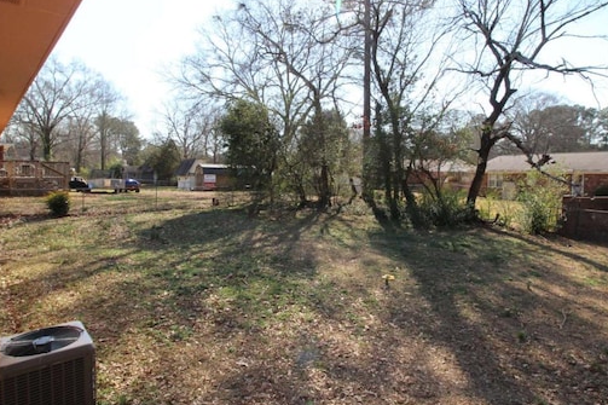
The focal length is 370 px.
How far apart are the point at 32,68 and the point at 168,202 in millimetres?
16484

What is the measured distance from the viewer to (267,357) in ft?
11.7

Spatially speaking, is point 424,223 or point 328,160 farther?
point 328,160

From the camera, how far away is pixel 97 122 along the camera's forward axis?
160 feet

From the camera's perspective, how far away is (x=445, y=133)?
11.8 meters

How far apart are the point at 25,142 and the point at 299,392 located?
171 feet

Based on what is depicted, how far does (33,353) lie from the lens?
238cm

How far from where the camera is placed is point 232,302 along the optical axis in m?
4.91

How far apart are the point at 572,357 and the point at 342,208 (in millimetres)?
11504

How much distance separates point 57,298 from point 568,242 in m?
11.3

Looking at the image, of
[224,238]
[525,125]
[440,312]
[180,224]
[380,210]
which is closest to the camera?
[440,312]

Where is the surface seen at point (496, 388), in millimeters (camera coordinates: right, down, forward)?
(1574, 1513, 3069)

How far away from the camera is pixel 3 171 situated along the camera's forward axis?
67.6 ft

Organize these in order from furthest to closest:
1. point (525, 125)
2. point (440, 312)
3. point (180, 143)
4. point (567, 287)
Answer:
point (180, 143) → point (525, 125) → point (567, 287) → point (440, 312)

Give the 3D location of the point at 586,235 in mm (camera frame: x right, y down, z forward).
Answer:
(7993, 908, 10287)

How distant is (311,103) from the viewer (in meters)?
18.1

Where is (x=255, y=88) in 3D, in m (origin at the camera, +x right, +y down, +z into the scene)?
(-2.70, -6.45, 20.94)

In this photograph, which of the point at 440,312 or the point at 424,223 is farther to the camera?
the point at 424,223

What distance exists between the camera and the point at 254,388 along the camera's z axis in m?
3.07

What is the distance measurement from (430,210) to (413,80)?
4428 millimetres

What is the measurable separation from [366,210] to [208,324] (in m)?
10.4

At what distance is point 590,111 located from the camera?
41.4 metres
